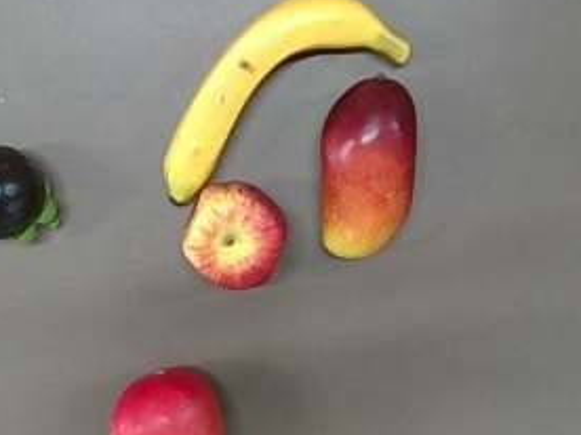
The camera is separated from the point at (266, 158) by 22.5 inches.
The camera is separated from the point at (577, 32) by 22.1 inches.
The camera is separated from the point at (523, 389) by 23.8 inches.
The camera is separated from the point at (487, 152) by 22.6 inches.
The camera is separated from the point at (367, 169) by 20.5 inches.
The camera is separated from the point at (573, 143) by 22.6 inches.
